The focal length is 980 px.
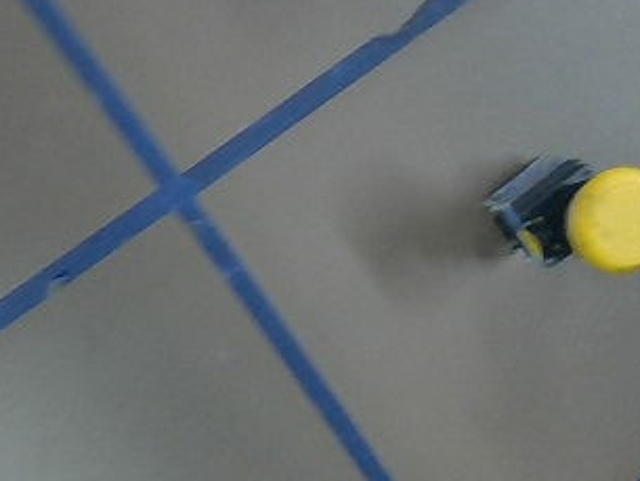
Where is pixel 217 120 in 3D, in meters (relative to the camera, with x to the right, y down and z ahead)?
(-0.041, -0.047, 0.388)

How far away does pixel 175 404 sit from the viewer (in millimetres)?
399

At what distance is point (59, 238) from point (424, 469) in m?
0.188

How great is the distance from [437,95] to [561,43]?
0.059 metres

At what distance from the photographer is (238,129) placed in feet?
1.283

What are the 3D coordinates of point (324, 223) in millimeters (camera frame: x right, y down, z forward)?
(2, -7, 405)

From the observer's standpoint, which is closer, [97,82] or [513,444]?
[97,82]

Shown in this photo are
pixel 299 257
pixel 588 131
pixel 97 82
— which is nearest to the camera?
pixel 97 82

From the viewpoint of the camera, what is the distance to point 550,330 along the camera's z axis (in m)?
0.438

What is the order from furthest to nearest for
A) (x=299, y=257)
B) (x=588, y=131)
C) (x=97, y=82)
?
(x=588, y=131)
(x=299, y=257)
(x=97, y=82)

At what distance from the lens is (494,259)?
0.427 meters

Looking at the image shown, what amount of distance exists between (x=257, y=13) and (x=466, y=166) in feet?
0.355

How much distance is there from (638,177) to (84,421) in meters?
0.232

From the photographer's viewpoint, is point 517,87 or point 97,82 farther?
point 517,87

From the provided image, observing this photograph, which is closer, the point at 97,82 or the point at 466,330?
the point at 97,82

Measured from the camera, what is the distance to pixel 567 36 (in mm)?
421

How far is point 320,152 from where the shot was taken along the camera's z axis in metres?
0.401

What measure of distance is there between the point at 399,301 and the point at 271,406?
0.071m

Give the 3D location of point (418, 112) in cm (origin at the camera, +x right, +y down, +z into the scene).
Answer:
(4.0, -5.2, 40.9)

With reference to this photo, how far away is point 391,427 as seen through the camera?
42.5cm

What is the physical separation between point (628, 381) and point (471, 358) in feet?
0.261

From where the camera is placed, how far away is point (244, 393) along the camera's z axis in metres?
0.406

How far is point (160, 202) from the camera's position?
387 millimetres
